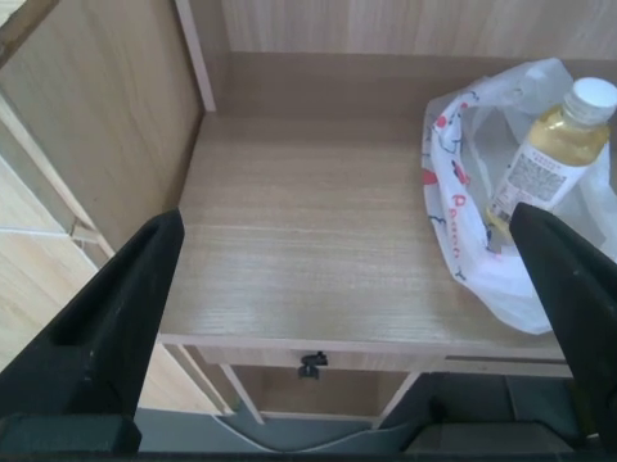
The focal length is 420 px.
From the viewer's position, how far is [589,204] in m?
0.445

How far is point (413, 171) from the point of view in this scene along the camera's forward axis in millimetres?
530

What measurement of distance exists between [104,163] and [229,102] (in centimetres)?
26.6

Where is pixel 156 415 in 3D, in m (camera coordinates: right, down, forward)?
(-0.369, 0.445, 1.017)

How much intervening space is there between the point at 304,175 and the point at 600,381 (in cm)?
44.9

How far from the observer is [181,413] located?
1.019 meters

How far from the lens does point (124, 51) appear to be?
386 mm

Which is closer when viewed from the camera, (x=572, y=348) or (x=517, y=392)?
(x=572, y=348)

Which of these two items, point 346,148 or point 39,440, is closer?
point 39,440

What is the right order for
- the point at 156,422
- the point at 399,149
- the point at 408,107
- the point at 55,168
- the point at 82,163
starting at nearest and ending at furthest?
the point at 55,168 → the point at 82,163 → the point at 399,149 → the point at 408,107 → the point at 156,422

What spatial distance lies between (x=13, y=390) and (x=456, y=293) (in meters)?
0.416

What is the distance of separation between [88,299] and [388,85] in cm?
60.1

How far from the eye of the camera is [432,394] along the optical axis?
1038 mm

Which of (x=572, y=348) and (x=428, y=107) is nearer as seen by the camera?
(x=572, y=348)

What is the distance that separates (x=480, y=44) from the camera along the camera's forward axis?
64.5 cm

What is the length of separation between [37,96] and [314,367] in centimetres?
34.8

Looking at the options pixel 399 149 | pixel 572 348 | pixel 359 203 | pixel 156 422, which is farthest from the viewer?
pixel 156 422

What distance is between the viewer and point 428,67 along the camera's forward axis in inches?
25.53

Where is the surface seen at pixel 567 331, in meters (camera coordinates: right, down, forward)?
(0.062, 0.024, 0.104)

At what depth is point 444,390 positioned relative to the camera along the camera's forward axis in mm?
1043

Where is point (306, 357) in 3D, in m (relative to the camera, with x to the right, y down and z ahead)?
(-0.003, 0.132, 0.443)

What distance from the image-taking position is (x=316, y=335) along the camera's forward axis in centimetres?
40.8

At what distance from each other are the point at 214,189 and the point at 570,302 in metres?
0.449
